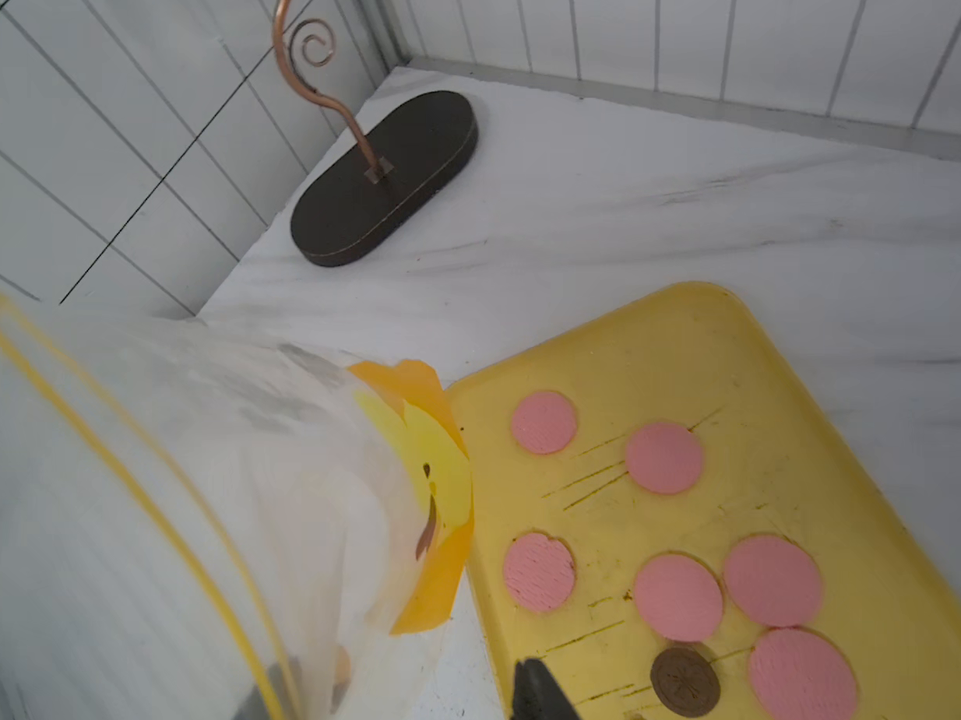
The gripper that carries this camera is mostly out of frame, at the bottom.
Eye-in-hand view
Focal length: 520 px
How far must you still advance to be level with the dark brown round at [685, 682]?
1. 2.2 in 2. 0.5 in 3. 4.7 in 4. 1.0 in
3.

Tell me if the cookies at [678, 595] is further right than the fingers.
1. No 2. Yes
2.

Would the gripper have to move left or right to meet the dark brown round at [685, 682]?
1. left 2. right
2.

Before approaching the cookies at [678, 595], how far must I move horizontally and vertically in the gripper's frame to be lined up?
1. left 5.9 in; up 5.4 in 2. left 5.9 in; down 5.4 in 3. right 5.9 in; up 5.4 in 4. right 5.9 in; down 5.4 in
4.

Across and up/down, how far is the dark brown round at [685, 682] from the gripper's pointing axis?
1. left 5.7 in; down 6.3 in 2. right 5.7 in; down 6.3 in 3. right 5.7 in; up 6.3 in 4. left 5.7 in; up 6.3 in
2.

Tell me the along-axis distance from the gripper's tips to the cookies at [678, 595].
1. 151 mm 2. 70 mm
1.

